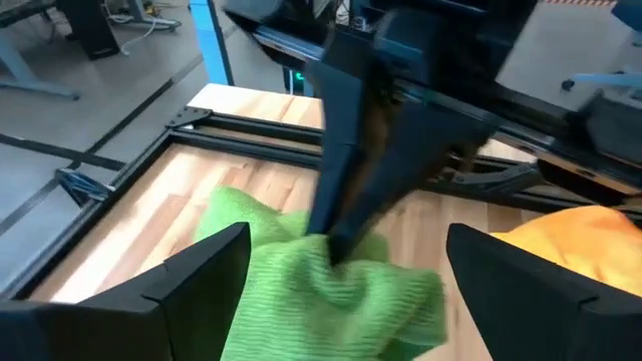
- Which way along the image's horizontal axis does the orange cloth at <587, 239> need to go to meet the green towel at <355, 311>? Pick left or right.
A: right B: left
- B
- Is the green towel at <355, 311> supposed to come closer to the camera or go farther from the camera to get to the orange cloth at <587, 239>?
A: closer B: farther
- B
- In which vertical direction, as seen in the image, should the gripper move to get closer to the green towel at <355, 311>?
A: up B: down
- B
